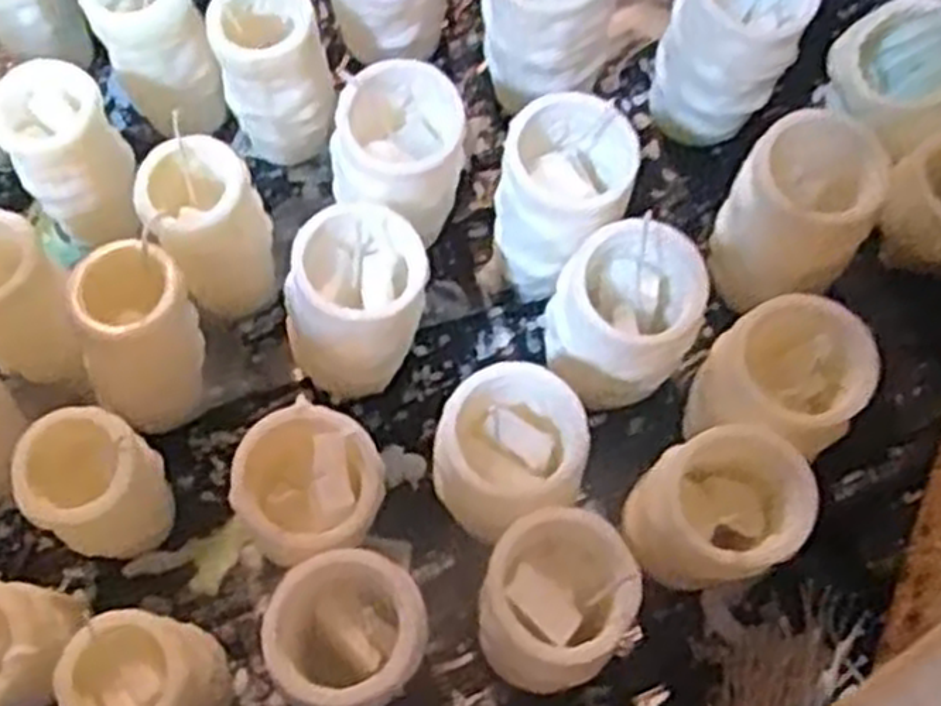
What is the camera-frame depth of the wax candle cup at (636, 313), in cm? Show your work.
Edge pixels: (625, 219), (625, 407)
True span parallel to the image plane ≈ 8.9 cm
Span in pixels = 407 - 219 = 188 px
Focal length ≈ 1040 px
Distance from the camera = focal length * true span / span in pixels = 1040 * 8.9 / 188 = 49.2 cm
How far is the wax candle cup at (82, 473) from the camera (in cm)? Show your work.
Edge pixels: (11, 491), (172, 491)
True span parallel to the image plane ≈ 7.6 cm
Span in pixels = 172 - 11 = 161 px
Distance from the camera = focal length * true span / span in pixels = 1040 * 7.6 / 161 = 49.1 cm
